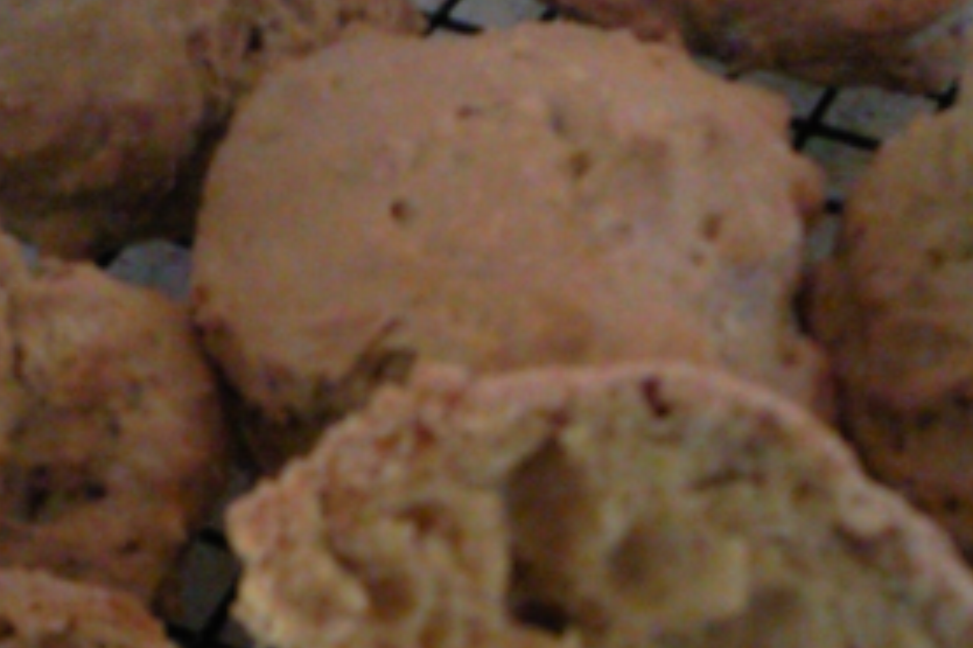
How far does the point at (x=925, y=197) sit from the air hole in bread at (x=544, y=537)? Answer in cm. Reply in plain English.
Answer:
About 6.8 cm.
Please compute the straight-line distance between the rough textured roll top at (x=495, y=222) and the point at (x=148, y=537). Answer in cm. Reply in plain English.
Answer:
They're about 5.1 cm apart.
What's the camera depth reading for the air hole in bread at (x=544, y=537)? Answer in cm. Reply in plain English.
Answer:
It's roughly 27.8 cm from the lens.
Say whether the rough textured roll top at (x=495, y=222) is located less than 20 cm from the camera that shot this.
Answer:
no
